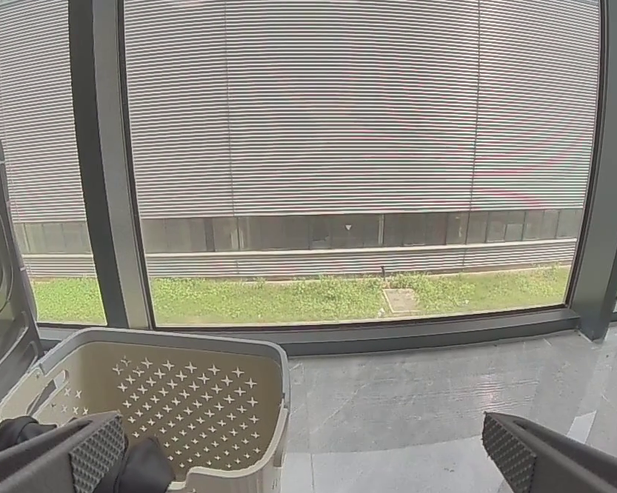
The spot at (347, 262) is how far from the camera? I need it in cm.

Around 111.7 centimetres

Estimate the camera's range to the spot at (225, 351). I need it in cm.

Around 59.6 centimetres

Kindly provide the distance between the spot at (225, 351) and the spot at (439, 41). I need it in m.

Around 0.911 metres

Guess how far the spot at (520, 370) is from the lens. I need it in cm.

Around 102.0 centimetres

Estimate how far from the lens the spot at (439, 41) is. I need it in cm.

Around 91.2 centimetres

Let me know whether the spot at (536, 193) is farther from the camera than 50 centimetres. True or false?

True

